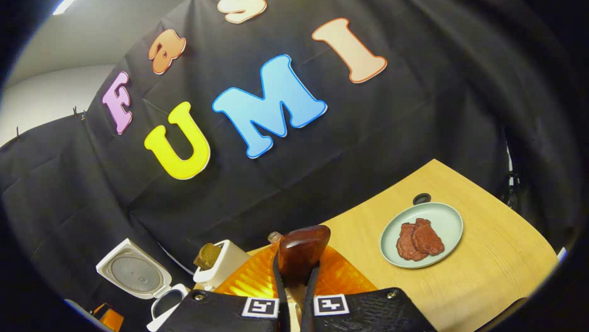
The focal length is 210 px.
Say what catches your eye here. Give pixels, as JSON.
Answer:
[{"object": "rice cooker", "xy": [138, 278]}, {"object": "wooden table", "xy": [493, 272]}]

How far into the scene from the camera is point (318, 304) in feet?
0.22

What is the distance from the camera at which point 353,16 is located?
1.786ft

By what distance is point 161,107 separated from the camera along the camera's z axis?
28.24 inches

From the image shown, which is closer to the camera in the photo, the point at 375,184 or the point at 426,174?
the point at 426,174

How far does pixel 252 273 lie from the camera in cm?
9.7

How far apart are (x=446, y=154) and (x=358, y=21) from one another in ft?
2.27

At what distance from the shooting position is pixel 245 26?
1.990 ft

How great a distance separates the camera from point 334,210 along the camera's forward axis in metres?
0.79

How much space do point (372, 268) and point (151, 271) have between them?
0.72 meters

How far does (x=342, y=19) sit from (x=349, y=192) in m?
0.77

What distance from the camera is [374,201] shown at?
0.63 meters

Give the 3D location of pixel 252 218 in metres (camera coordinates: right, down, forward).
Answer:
(-0.178, 0.255, 0.825)

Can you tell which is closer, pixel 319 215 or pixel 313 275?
pixel 313 275

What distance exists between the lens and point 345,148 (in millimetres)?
706

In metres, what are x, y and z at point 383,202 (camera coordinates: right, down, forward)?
(0.285, 0.136, 0.592)

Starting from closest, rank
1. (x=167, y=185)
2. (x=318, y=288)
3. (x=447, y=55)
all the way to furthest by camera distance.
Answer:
1. (x=318, y=288)
2. (x=447, y=55)
3. (x=167, y=185)

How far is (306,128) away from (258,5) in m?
0.65
